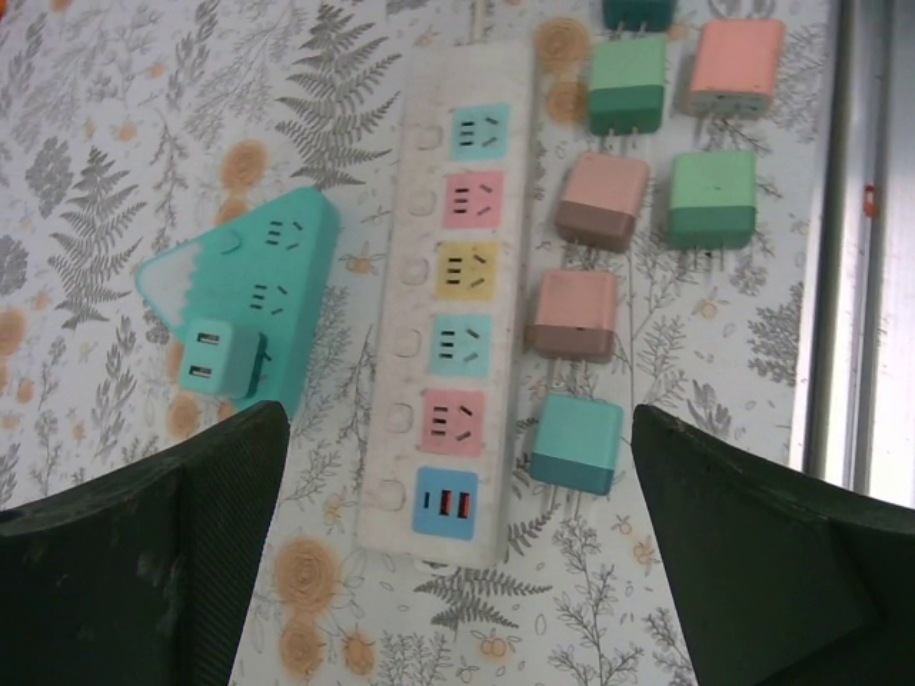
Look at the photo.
[request] The camera defines the axes x right, y down, z forward. What's the position of the teal plug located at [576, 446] relative to it in meters?
[reply] [0.063, 0.051, 0.281]
[request] If the camera's axes are x right, y down, z forward, what are the coordinates of the white power strip relative to the camera, in meters?
[reply] [-0.008, 0.070, 0.297]
